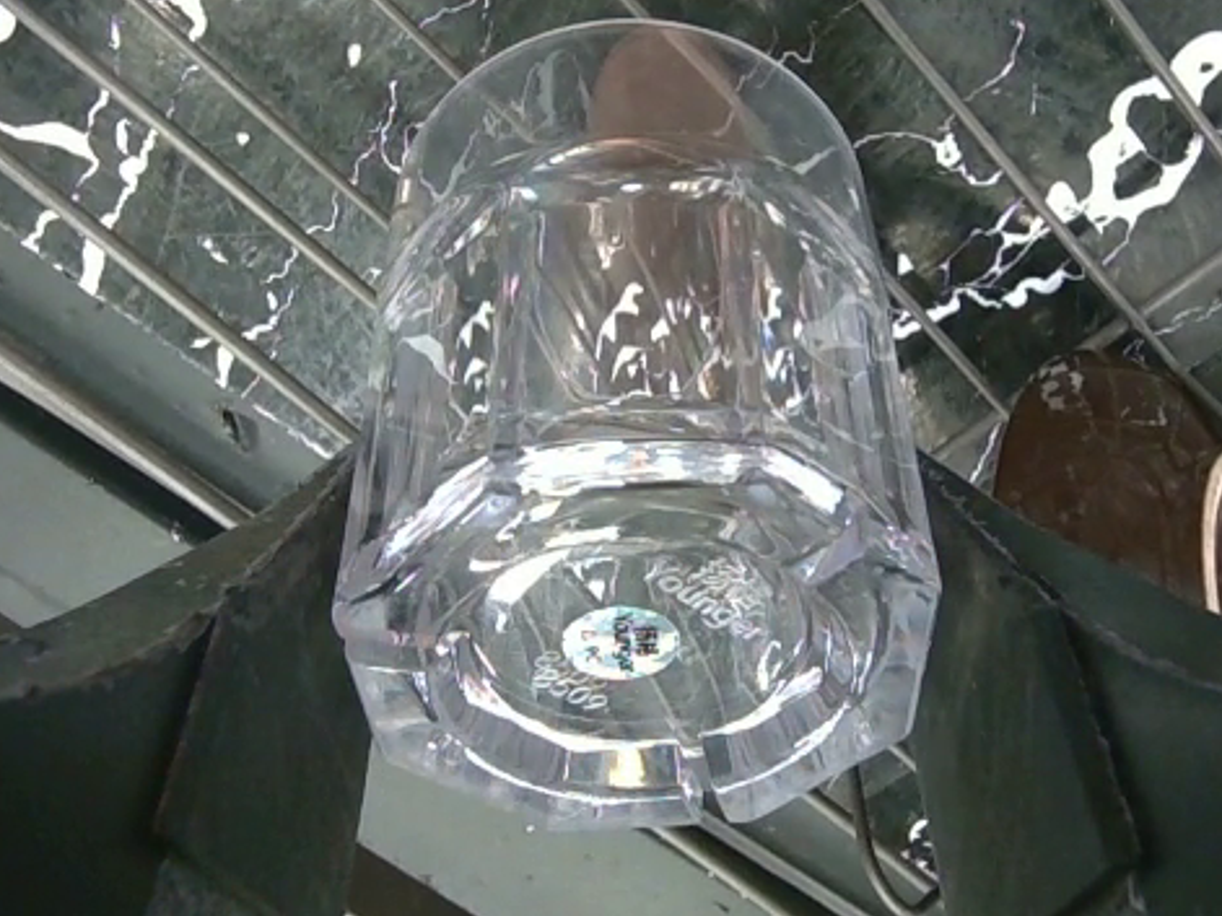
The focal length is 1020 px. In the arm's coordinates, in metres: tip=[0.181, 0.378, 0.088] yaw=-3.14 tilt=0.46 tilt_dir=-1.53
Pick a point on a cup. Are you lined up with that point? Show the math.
Cup: at (636, 502)
Spot straight below the gripper: (644, 462)
Error right in the picture: about 0.000 m
Error up in the picture: about 0.024 m (measured parallel to the ground, though from here the point appears below the landing spot)
Picture right, in the arm's axes = (cos(yaw), sin(yaw)) = (cos(-3.14), sin(-3.14)) = (-1.000, -0.002)
Picture up, in the arm's axes = (-sin(yaw), cos(yaw)) = (0.002, -1.000)
Move = error right * picture right + error up * picture up = 0.000 * (-1.000, -0.002) + 0.024 * (0.002, -1.000) = (0.000, -0.024) m
New position = tip + move = (0.181, 0.378) + (0.000, -0.024) = (0.181, 0.354) m
Distance to move = sqrt(0.000^2 + (-0.024)^2) = 0.024 m
Lined up (within 0.02 m)? 0.024 >= 0.02, so no
